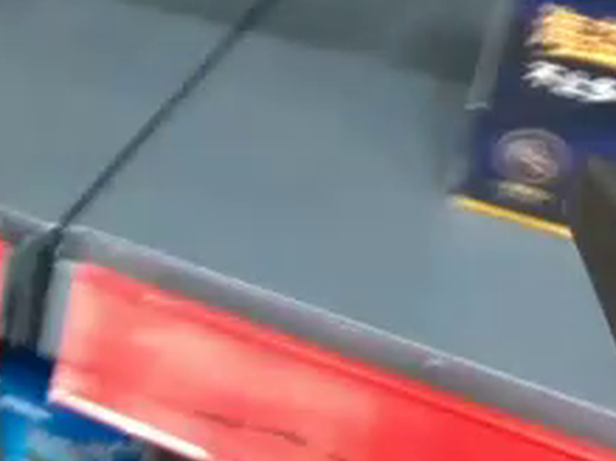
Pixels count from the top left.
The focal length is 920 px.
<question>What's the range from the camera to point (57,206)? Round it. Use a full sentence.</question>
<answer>The camera is separated from point (57,206) by 0.26 meters.</answer>
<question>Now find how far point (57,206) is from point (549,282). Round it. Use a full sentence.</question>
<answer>Taking depth into account, point (549,282) and point (57,206) are 0.14 meters apart.</answer>
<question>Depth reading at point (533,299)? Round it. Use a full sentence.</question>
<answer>Relative to the camera, point (533,299) sits at a depth of 0.26 meters.</answer>
